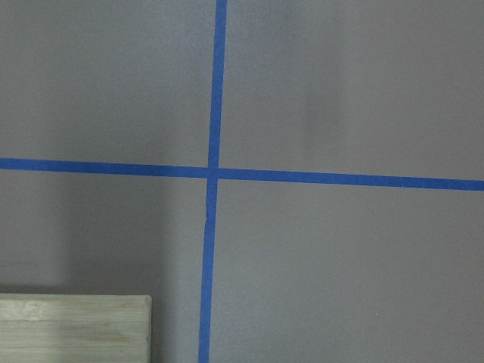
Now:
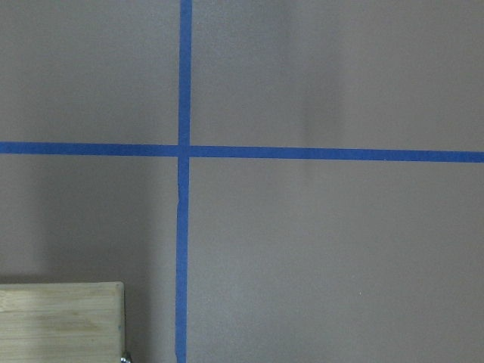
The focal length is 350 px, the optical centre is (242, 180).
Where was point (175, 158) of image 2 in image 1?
[205, 179]
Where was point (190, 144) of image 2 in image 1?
[219, 166]
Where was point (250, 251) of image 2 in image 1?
[272, 270]
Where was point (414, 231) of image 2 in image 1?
[430, 256]
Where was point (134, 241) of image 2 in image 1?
[163, 257]
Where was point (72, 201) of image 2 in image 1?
[106, 217]
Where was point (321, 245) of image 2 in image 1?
[339, 266]
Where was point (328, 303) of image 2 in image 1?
[345, 322]
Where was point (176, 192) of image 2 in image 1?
[204, 211]
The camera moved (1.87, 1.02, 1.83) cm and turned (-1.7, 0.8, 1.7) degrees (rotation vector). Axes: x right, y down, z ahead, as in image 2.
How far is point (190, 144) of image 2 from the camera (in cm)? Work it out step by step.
Match in image 1: (219, 166)
Lens distortion: small
With the camera's turn undone = (219, 166) rotated by (1.7, -0.8, -1.7) degrees = (213, 156)
Disparity in x = 213 - 190 = 23 px
Pixels from centre = 213 - 242 = -29 px
Depth = (focal length · move right - pixels from centre · move ahead) / disparity = (350 · 1.87 - (-29) · 1.83) / 23 = (654.5 - (-53.07)) / 23 = 707.57 / 23 = 30.8 cm
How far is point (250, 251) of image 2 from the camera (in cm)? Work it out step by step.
Match in image 1: (272, 270)
Lens distortion: small
With the camera's turn undone = (272, 270) rotated by (1.7, -0.8, -1.7) degrees = (269, 258)
Disparity in x = 269 - 250 = 19 px
Pixels from centre = 269 - 242 = 27 px
Depth = (focal length · move right - pixels from centre · move ahead) / disparity = (350 · 1.87 - 27 · 1.83) / 19 = (654.5 - 49.41) / 19 = 605.09 / 19 = 31.8 cm
